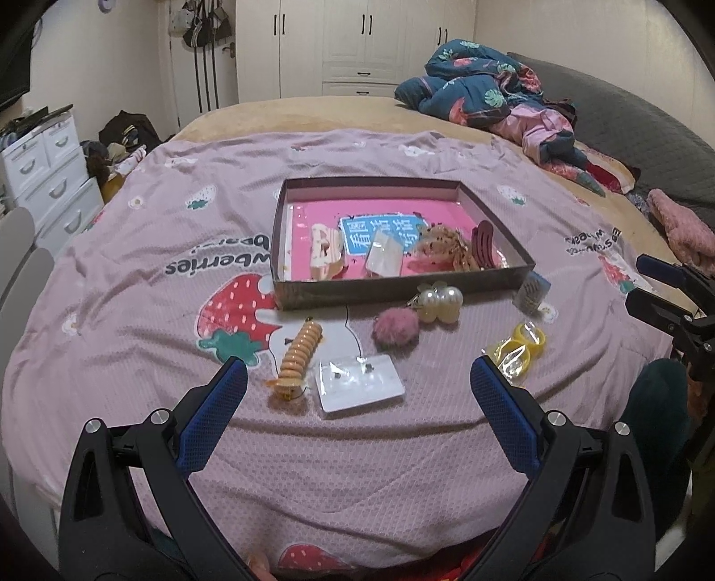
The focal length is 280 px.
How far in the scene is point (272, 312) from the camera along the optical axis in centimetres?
26.0

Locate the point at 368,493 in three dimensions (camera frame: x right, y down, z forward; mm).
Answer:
(8, 144, 150)

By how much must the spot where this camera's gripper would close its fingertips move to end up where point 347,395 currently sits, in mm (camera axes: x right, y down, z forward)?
(-7, 48, 65)

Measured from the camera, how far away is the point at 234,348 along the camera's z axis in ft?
0.721

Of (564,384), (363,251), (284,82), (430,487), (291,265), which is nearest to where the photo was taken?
(430,487)

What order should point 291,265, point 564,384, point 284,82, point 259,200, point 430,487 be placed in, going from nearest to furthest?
point 430,487 → point 564,384 → point 291,265 → point 259,200 → point 284,82

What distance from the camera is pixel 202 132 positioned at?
2.609 feet

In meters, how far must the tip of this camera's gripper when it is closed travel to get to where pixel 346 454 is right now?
0.095

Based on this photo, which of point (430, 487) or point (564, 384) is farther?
point (564, 384)

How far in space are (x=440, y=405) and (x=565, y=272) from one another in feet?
1.003

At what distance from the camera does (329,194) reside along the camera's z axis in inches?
16.43

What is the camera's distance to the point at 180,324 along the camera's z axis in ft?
0.762

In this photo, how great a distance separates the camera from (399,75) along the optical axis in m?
2.120

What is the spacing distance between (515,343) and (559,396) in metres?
0.076

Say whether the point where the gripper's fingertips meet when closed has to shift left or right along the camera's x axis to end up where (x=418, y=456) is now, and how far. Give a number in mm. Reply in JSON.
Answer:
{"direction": "right", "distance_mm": 45}

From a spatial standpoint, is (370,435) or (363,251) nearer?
(370,435)

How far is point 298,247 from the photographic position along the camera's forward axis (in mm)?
331

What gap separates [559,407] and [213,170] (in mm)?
664

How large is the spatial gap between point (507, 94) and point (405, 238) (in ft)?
3.855

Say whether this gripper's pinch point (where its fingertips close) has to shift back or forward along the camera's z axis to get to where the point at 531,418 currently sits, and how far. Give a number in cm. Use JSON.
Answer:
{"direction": "back", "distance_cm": 6.6}

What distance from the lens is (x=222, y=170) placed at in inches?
18.45

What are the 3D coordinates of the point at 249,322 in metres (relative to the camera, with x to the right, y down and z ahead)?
(-0.103, 0.035, 0.248)

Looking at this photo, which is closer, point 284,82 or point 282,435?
point 282,435

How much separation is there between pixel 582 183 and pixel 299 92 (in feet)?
7.904

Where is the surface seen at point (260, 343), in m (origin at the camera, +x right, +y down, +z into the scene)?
(-0.085, 0.052, 0.229)

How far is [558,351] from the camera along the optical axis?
0.766 feet

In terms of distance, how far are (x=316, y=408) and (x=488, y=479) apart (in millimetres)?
149
